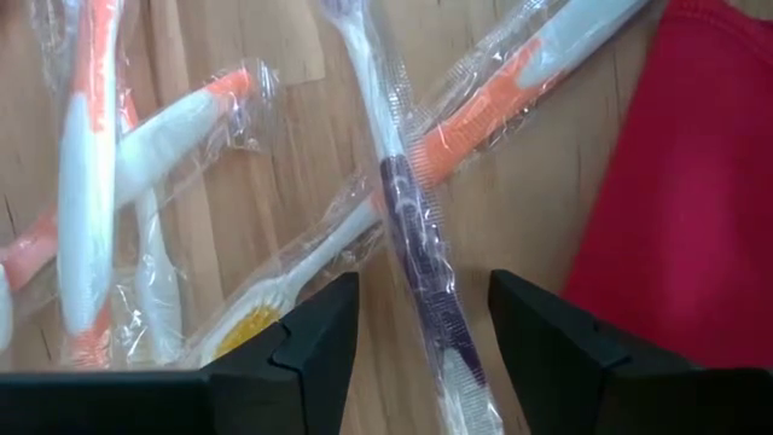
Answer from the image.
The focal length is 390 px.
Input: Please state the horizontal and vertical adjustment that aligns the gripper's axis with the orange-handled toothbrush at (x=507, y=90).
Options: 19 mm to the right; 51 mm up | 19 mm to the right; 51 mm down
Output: 19 mm to the right; 51 mm up
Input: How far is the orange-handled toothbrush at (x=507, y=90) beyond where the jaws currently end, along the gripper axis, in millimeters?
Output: 10 mm
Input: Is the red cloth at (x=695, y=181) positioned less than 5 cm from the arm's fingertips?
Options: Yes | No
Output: No
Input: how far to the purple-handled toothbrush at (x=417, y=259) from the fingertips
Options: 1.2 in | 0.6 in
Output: 0.6 in
